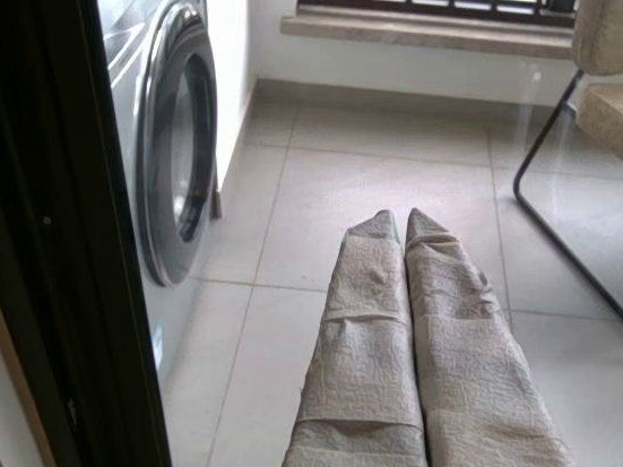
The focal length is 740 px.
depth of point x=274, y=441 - 1.42 m
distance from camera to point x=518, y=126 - 2.29 m
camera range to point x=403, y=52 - 2.24 m
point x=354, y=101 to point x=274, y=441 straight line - 1.25 m
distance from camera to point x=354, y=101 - 2.34 m
